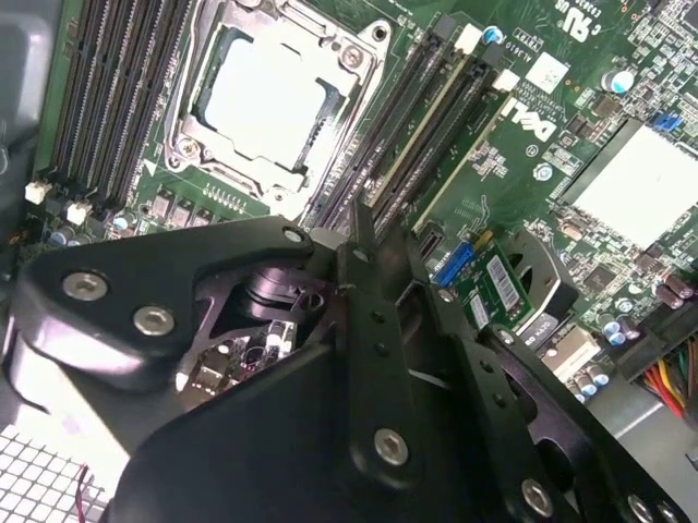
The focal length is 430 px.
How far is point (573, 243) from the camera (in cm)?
20.9
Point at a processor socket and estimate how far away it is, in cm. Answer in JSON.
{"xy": [277, 84], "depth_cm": 17.7}
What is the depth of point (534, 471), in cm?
7.2
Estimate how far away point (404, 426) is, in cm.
6.9
